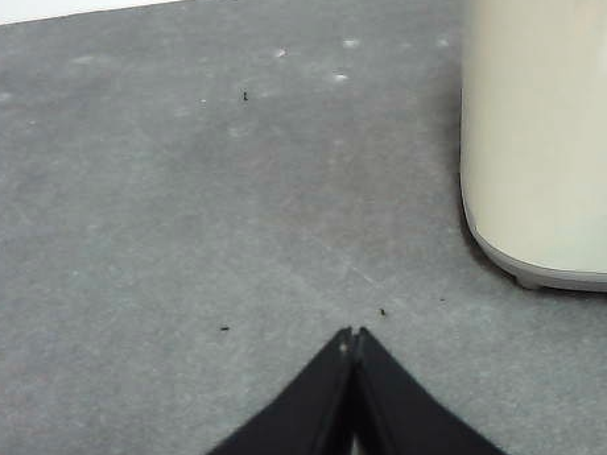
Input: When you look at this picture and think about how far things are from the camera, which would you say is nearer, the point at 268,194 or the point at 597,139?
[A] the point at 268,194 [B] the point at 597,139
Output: B
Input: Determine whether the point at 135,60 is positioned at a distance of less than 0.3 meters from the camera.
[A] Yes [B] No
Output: B
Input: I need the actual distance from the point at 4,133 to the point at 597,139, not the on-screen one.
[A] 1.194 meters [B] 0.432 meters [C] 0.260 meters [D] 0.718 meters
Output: B
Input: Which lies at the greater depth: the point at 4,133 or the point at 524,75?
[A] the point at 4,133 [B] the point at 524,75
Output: A
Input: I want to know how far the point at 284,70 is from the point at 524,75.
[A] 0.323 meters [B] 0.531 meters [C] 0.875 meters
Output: A
